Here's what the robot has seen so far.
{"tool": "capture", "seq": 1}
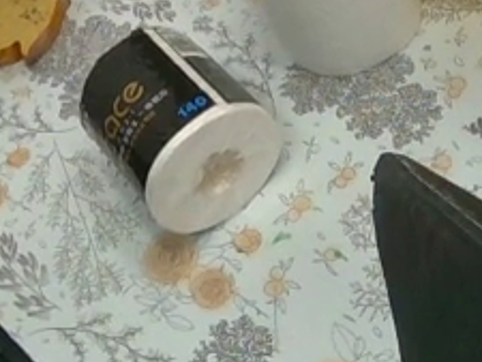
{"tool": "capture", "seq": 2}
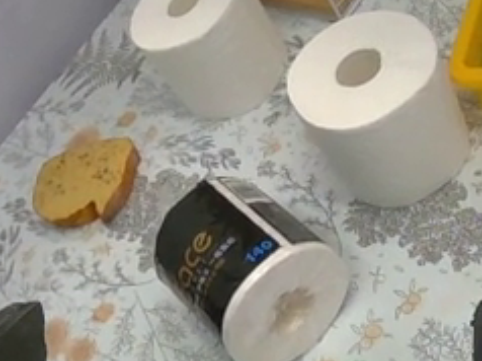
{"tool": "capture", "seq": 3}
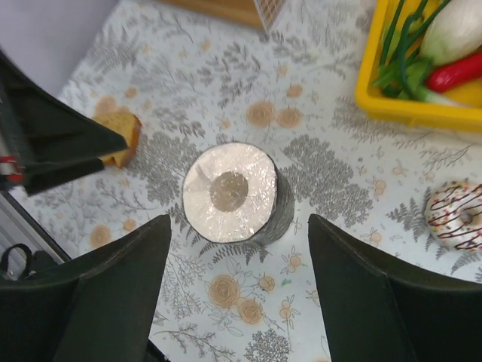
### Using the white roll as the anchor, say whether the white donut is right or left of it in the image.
Right

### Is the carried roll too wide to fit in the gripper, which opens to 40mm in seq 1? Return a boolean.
True

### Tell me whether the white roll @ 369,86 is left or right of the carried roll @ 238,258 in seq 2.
Right

